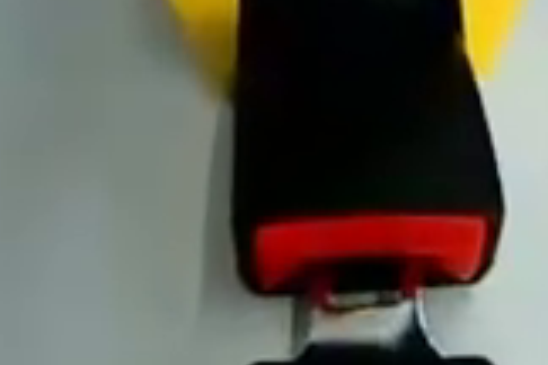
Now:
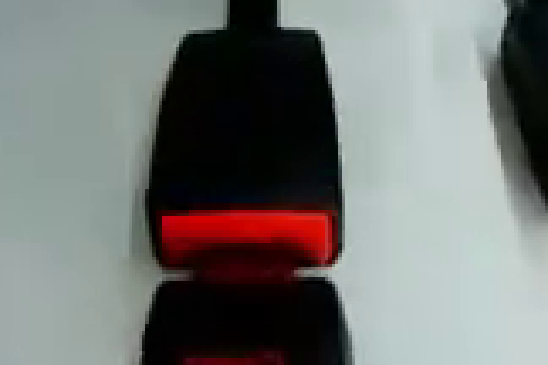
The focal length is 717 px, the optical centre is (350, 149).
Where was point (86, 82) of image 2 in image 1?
[154, 41]
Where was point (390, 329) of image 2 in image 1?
[540, 358]
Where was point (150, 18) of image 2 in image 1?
out of view
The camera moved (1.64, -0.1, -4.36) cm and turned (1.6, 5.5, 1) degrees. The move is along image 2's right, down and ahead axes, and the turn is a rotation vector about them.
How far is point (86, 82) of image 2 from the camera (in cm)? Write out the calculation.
Same point in image 1: (154, 41)
Lens distortion: too large to triangulate
Depth by eye ≈ 22.9 cm
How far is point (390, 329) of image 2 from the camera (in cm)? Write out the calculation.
Same point in image 1: (540, 358)
Lens distortion: too large to triangulate
Depth by eye ≈ 18.9 cm
